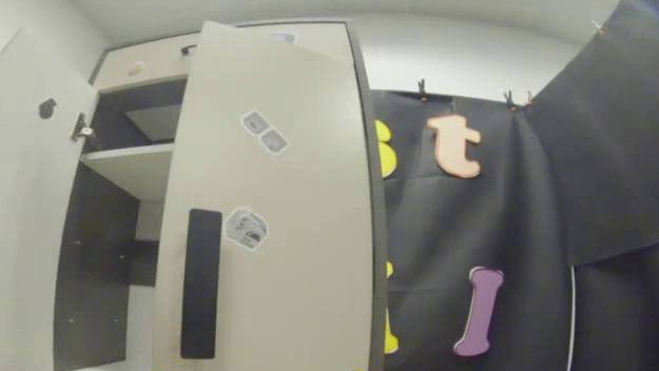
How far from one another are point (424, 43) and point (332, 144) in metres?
1.30

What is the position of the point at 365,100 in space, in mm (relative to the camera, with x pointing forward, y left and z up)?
(512, -60, 150)

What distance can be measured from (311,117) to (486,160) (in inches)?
32.88

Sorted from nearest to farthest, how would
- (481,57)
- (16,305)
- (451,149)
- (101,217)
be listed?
(16,305), (101,217), (451,149), (481,57)

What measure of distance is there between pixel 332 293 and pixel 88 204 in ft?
1.55

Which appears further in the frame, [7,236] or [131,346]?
[131,346]

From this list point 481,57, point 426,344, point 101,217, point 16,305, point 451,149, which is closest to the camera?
point 16,305

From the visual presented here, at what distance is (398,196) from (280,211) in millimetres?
680

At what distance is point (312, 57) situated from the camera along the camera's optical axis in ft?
1.74

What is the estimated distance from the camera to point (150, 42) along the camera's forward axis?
577 mm

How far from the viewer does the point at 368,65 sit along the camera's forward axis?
136.5 cm

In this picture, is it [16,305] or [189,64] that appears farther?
[189,64]

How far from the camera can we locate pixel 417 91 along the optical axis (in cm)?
127.2

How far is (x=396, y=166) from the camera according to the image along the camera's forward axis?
3.528 ft

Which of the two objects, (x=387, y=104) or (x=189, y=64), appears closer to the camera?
(x=189, y=64)

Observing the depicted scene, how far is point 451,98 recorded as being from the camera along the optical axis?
1235 millimetres

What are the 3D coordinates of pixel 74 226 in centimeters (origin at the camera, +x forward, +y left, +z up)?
(45.1, 43.0, -6.1)

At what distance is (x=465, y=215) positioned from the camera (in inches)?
38.89

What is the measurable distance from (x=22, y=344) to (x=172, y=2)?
198.2cm

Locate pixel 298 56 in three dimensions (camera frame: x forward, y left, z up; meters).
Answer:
(0.514, 0.038, 0.240)

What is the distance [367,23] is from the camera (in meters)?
1.57

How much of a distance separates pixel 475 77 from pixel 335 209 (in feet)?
4.07

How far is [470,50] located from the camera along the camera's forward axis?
1.41 m
